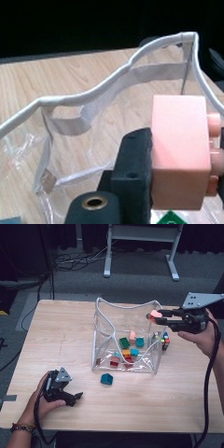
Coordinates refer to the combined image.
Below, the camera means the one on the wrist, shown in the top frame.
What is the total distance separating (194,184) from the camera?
0.092m

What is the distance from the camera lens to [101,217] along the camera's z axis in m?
0.064

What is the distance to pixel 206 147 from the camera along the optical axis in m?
0.093

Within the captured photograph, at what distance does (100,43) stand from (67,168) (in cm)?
102.7

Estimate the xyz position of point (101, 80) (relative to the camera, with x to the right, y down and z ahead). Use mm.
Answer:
(-17, -57, 577)

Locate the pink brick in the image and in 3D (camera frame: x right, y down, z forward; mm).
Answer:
(181, 148), at (22, 12, 94)

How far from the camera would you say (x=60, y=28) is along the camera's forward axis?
125.3 centimetres

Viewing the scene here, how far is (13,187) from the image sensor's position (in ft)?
1.313

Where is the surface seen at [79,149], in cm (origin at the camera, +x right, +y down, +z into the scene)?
(-4.6, 5.6, 45.0)

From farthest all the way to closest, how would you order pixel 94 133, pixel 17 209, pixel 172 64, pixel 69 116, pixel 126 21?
pixel 126 21 > pixel 94 133 > pixel 17 209 > pixel 172 64 > pixel 69 116

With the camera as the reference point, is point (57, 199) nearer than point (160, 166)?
No

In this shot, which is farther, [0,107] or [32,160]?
[0,107]

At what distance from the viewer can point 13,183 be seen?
0.405 metres

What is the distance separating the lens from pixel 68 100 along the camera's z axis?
0.737 feet

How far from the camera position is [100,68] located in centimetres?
60.7

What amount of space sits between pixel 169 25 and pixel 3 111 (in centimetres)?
114.3

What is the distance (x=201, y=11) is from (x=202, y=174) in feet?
5.084
